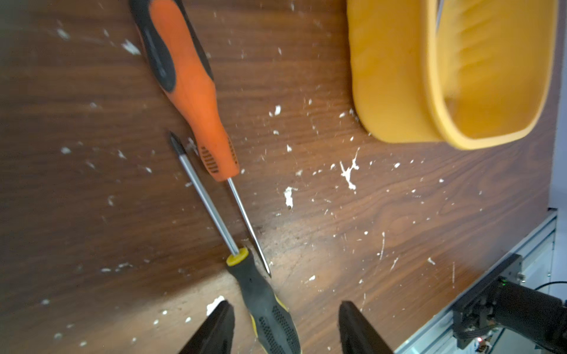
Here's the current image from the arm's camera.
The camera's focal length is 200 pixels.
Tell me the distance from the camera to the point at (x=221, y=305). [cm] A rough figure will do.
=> about 9 centimeters
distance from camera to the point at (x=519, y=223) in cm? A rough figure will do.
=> about 35 centimeters
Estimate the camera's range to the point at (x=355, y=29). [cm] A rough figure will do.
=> about 13 centimeters
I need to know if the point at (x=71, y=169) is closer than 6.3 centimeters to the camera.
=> nope
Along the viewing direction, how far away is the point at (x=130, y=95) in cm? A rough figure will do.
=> about 10 centimeters
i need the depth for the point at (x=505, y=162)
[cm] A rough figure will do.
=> about 30 centimeters
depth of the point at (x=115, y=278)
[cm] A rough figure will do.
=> about 10 centimeters
